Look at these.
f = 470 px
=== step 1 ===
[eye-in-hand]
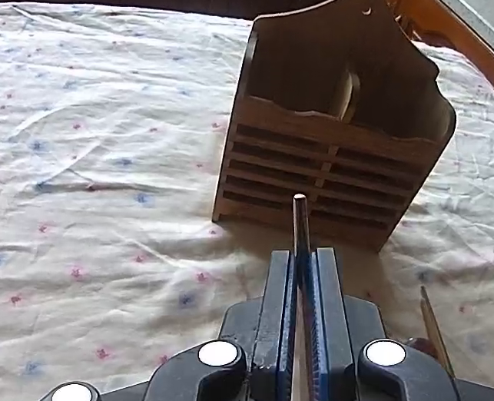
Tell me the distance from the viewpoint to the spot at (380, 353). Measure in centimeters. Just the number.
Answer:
7.8
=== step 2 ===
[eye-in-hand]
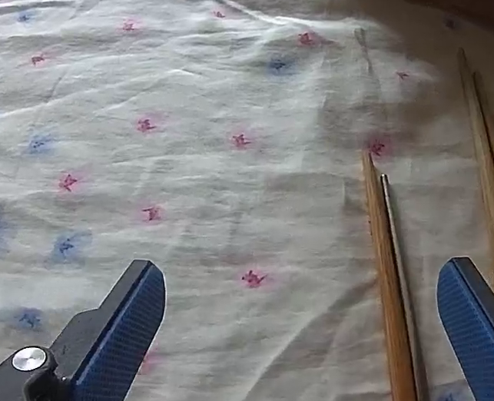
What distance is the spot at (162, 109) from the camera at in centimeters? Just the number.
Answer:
19.2
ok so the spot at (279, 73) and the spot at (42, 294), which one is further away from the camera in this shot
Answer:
spot at (279, 73)
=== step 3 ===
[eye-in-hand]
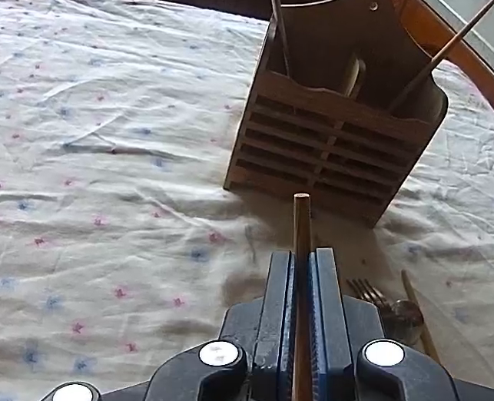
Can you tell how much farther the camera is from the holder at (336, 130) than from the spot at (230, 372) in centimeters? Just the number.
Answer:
26.6
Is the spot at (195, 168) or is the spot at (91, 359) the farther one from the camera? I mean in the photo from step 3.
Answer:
spot at (195, 168)
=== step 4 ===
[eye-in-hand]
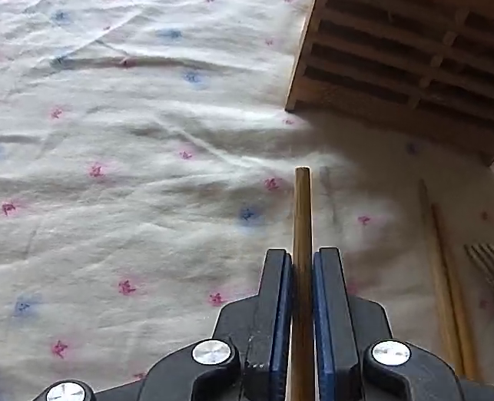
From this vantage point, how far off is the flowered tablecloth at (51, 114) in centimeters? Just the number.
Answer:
23.7
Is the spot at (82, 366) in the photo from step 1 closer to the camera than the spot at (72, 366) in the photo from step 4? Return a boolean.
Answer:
false
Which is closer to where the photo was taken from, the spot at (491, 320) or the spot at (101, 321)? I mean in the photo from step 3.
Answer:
spot at (101, 321)
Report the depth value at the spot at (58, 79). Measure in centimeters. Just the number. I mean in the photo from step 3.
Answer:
44.0
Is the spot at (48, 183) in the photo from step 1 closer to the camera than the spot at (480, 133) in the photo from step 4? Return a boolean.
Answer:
false
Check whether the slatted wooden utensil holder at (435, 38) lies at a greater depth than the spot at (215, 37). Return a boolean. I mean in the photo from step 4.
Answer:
false
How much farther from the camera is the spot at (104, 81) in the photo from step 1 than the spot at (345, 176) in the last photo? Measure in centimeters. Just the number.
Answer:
21.1
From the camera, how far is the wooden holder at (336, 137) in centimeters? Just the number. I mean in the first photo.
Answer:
30.2
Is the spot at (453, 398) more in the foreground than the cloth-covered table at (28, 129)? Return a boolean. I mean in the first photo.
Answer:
true
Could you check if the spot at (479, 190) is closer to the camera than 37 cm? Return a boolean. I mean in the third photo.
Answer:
false
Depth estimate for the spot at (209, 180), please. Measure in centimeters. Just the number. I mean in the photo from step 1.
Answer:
39.8
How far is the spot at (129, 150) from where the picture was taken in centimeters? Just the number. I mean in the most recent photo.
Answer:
23.4
